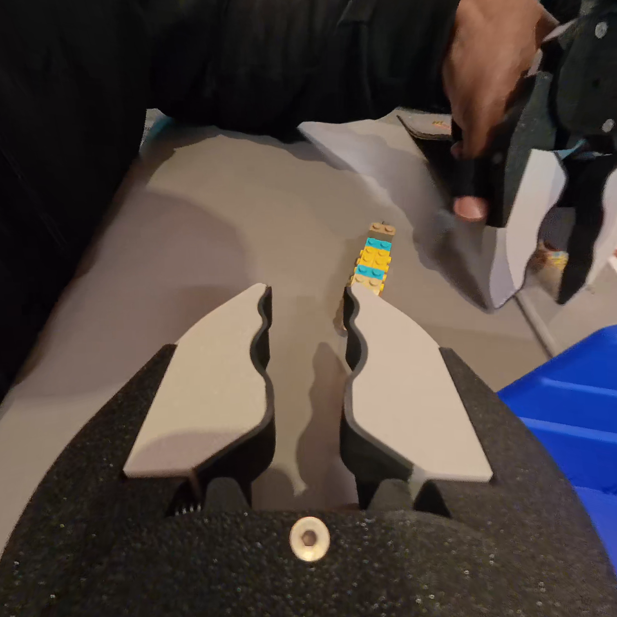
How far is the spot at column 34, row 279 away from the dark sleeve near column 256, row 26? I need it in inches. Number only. 10.2
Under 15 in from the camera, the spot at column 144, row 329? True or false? true
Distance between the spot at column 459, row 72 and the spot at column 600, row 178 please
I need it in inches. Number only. 4.0
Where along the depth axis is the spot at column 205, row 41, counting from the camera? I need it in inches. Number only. 11.4
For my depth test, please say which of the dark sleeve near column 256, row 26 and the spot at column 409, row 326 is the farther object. dark sleeve near column 256, row 26
